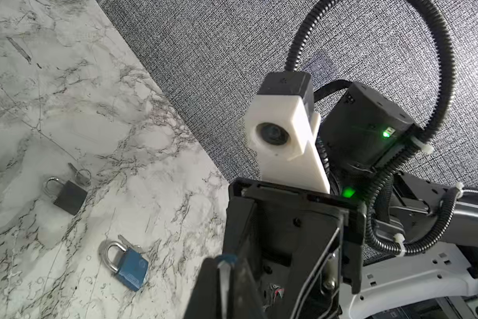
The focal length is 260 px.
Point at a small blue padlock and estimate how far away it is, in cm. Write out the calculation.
Position in the image: (131, 270)
Endpoints: (106, 243), (144, 281)
Size in the image = √((144 - 106)² + (281 - 243)²) = 54 px
Physical size ≈ 6.5 cm
Depth = focal length × physical size / size in the image = 260 × 6.5 / 54 = 31.3 cm
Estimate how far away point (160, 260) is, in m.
0.39
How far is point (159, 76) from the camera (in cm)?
73.3
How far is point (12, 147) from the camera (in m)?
0.31
